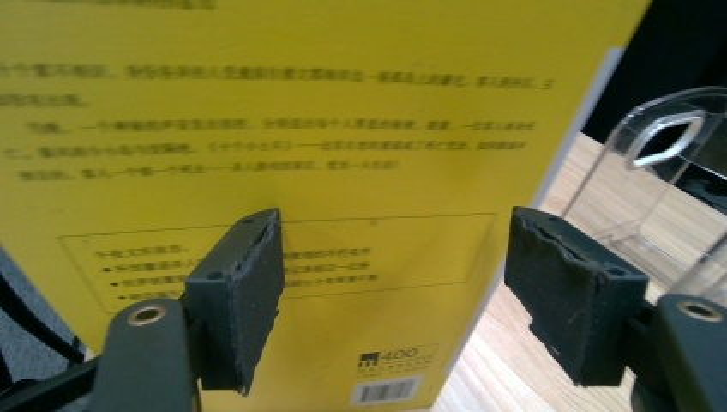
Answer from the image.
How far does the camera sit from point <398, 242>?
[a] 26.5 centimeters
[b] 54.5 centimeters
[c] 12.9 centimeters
[c]
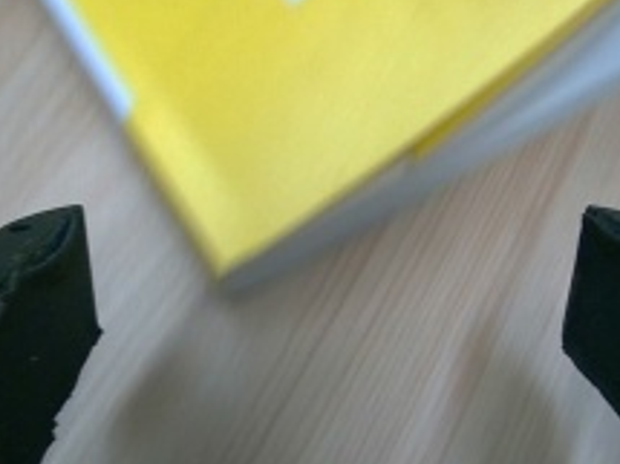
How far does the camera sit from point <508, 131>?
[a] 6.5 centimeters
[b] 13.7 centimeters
[b]
